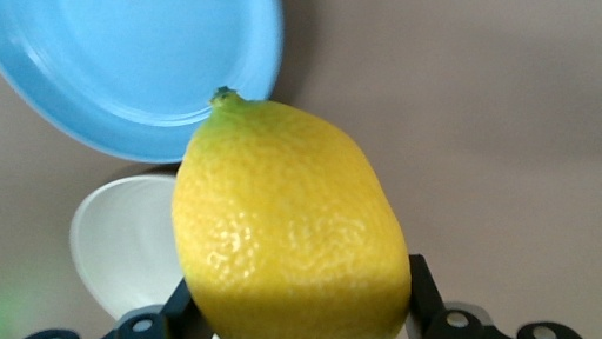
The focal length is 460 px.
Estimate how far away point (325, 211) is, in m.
0.12
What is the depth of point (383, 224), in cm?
12.6
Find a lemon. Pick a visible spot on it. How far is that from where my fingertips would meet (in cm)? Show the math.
Where the fingertips would meet: pixel (311, 271), depth ≈ 16.4 cm
Lemon: pixel (289, 238), depth ≈ 11.2 cm
Ahead = object depth - fingertip depth = 11.2 - 16.4 = -5.2 cm
Right of the fingertips ≈ -0.2 cm
Down from the fingertips ≈ -2.7 cm
Total distance = sqrt(ahead^2 + right^2 + down^2) = sqrt((-5.2)^2 + (-0.2)^2 + (-2.7)^2) = 5.9 cm
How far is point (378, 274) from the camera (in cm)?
11.8
